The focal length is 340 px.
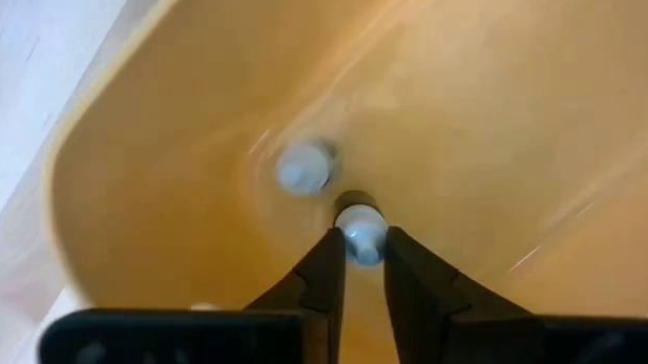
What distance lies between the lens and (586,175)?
0.135 meters

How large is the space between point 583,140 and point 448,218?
61mm

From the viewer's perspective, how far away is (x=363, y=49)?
0.137 metres

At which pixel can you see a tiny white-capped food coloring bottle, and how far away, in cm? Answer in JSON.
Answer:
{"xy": [359, 228], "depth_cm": 10.4}

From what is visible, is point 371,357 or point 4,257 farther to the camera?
point 4,257

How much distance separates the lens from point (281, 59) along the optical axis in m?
0.131

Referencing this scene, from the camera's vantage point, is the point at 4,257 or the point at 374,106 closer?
the point at 374,106

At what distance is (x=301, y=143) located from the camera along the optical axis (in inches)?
5.67

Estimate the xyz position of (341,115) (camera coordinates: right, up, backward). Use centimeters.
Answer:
(0.8, 2.8, -14.2)

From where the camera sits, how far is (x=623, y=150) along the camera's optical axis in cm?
13.1

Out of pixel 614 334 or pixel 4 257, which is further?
pixel 4 257

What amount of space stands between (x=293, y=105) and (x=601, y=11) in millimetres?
122

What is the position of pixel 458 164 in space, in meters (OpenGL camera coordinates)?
(0.055, 0.007, -0.139)

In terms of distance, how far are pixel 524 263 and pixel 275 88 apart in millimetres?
127

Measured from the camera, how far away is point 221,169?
0.141 meters

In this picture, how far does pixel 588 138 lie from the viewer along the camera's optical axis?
5.22 inches

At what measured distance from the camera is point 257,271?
0.147 metres

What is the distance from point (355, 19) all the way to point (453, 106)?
52 millimetres
